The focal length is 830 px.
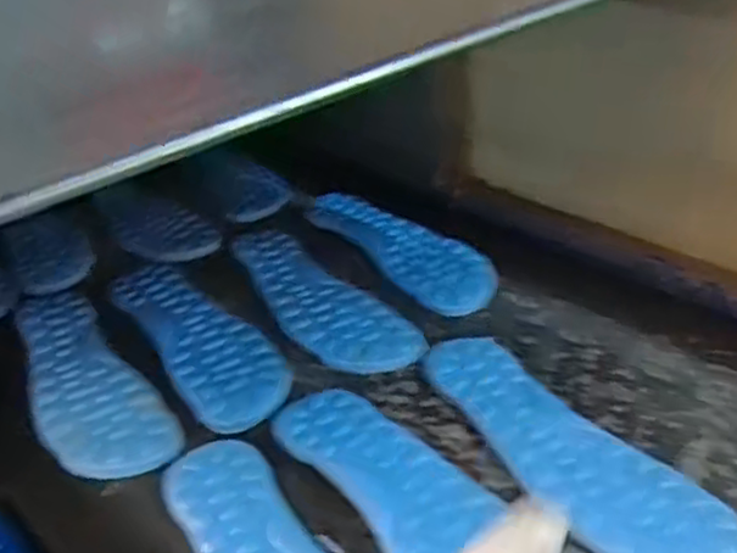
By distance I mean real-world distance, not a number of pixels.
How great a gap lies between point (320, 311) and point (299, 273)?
6.2 cm

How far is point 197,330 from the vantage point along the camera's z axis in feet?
2.297

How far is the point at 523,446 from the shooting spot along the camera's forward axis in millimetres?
555

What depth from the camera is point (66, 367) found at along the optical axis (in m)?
0.666

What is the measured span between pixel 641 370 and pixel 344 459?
239 millimetres

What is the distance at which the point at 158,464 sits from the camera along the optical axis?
1.885ft

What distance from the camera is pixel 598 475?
521mm

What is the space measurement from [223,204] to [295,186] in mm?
81

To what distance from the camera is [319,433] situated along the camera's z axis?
0.573 metres

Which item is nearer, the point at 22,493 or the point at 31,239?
the point at 22,493

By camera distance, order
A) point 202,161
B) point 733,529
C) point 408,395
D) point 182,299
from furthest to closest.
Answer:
point 202,161 > point 182,299 > point 408,395 > point 733,529

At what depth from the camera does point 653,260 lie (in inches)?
29.57

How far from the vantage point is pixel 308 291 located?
738 millimetres

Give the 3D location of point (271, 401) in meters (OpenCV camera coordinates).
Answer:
(-0.074, 0.094, 0.624)

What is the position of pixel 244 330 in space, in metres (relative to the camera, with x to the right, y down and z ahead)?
(-0.105, 0.046, 0.696)

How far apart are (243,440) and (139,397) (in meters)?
0.104

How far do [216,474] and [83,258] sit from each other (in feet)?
1.237

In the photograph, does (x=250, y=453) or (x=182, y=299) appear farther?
(x=182, y=299)

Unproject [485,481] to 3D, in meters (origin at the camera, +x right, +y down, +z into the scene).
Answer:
(0.076, 0.133, 0.536)

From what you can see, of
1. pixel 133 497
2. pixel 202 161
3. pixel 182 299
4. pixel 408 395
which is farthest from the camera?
pixel 202 161

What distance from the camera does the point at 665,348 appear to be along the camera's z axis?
0.642m

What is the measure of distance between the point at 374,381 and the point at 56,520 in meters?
0.246
